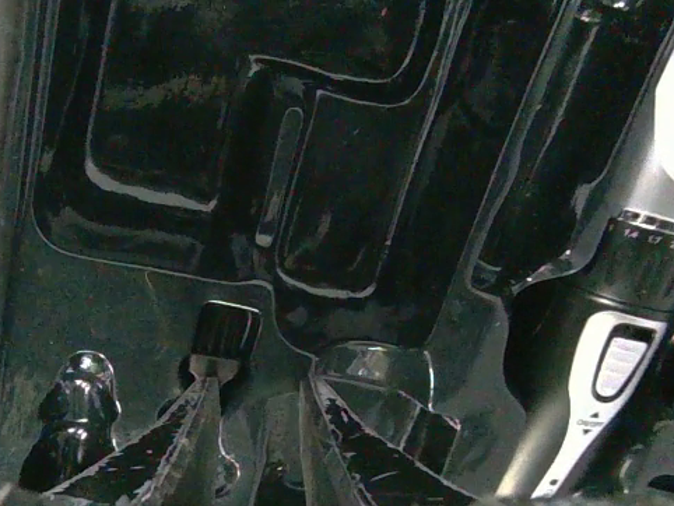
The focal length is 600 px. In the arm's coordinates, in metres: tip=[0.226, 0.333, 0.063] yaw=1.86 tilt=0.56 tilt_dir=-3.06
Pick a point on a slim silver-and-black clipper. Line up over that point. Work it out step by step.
Slim silver-and-black clipper: pixel (673, 179)
Going straight down, the gripper lands at: (258, 388)
Gap right in the picture ≈ 0.103 m
Gap up in the picture ≈ 0.050 m
Picture right, in the arm's axes = (cos(yaw), sin(yaw)) = (cos(1.86), sin(1.86)) = (-0.285, 0.958)
Picture up, in the arm's axes = (-sin(yaw), cos(yaw)) = (-0.958, -0.285)
Move = gap right × picture right + gap up × picture up = 0.103 × (-0.285, 0.958) + 0.050 × (-0.958, -0.285) = (-0.077, 0.084) m
Target = tip + move = (0.226, 0.333) + (-0.077, 0.084) = (0.149, 0.417) m
Length of the move = √((-0.077)² + 0.084²) = 0.114 m
Lined up to begin with (within 0.02 m)? 0.114 ≥ 0.02, so no
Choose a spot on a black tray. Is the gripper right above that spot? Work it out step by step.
Black tray: pixel (139, 123)
Going straight down, the gripper lands at: (258, 388)
Gap right in the picture ≈ -0.027 m
Gap up in the picture ≈ 0.062 m
Picture right, in the arm's axes = (cos(yaw), sin(yaw)) = (cos(1.86), sin(1.86)) = (-0.285, 0.958)
Picture up, in the arm's axes = (-sin(yaw), cos(yaw)) = (-0.958, -0.285)
Move = gap right × picture right + gap up × picture up = -0.027 × (-0.285, 0.958) + 0.062 × (-0.958, -0.285) = (-0.052, -0.044) m
Target = tip + move = (0.226, 0.333) + (-0.052, -0.044) = (0.174, 0.289) m
Length of the move = √((-0.052)² + (-0.044)²) = 0.068 m
Lined up (within 0.02 m)? 0.068 ≥ 0.02, so no
